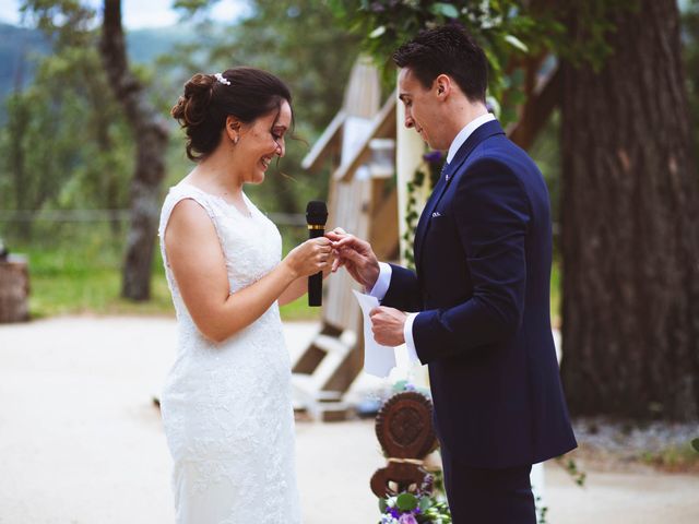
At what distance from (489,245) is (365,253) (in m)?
0.65

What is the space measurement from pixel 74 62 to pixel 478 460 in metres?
20.6

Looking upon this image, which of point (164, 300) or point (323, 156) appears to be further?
point (164, 300)

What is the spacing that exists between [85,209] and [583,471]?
17567 mm

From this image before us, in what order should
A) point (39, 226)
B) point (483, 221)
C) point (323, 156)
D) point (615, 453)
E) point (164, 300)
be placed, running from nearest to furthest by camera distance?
point (483, 221) → point (615, 453) → point (323, 156) → point (164, 300) → point (39, 226)

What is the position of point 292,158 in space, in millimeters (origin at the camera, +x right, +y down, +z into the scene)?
(-1237, -2226, 19094)

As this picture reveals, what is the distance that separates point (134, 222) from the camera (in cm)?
1246

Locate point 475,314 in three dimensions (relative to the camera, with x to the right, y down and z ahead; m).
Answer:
(0.29, 0.12, 2.01)

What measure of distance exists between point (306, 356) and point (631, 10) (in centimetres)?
371

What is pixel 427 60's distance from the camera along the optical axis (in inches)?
85.4

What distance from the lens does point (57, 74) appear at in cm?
2181

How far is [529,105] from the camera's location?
6211 mm

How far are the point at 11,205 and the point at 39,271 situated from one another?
7.46 m

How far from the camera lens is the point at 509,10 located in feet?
12.8

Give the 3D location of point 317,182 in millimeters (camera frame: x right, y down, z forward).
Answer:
(-727, -1787, 19984)

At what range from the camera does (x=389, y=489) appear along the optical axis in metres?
3.28

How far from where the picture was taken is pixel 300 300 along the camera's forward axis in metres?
13.0

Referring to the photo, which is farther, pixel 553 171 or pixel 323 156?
pixel 553 171

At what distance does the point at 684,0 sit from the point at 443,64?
16174 mm

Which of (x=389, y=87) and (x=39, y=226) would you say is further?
(x=39, y=226)

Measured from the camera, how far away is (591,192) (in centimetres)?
620

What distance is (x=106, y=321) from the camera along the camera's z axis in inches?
424

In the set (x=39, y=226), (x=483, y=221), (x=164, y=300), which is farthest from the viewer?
(x=39, y=226)
